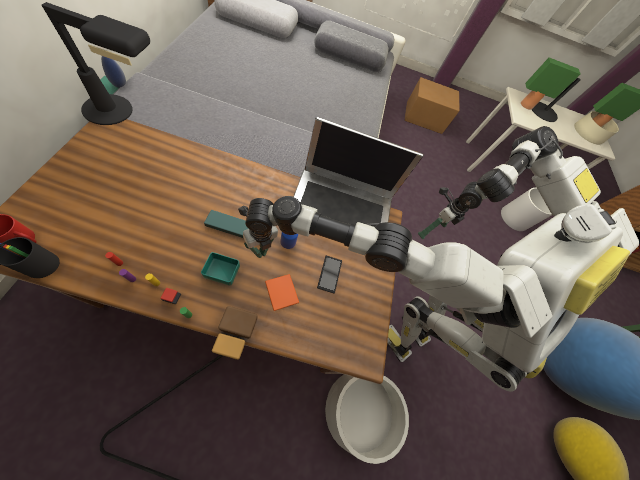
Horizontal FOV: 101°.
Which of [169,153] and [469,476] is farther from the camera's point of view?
[469,476]

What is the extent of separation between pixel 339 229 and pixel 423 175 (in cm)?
221.4

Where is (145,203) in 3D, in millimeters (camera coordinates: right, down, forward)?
(-698, -146, 1058)

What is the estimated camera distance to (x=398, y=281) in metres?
2.008

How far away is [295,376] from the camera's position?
62.44 inches

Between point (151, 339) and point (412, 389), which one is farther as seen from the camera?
point (412, 389)

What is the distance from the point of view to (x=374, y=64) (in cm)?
209.0

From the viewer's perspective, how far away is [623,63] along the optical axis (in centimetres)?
274.4

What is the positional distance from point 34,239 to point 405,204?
7.512 ft

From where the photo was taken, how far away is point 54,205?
0.984 m

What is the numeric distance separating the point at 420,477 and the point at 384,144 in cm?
179.2

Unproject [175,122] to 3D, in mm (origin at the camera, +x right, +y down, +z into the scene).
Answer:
(-805, -655, 1475)

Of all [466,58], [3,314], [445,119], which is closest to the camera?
[3,314]

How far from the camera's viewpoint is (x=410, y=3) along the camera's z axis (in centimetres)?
289.4

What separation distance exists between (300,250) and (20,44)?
1623 millimetres

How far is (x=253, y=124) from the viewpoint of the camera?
1.585 metres

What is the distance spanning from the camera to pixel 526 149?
2.952 ft

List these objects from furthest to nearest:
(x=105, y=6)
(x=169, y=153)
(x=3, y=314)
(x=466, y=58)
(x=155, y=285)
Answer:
(x=466, y=58), (x=105, y=6), (x=3, y=314), (x=169, y=153), (x=155, y=285)

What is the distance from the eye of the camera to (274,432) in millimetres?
1445

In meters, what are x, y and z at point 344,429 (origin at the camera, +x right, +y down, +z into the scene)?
(0.140, 1.079, 1.507)

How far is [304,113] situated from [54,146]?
1482 mm

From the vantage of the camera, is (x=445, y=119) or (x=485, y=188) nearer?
(x=485, y=188)

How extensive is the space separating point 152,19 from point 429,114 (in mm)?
2524
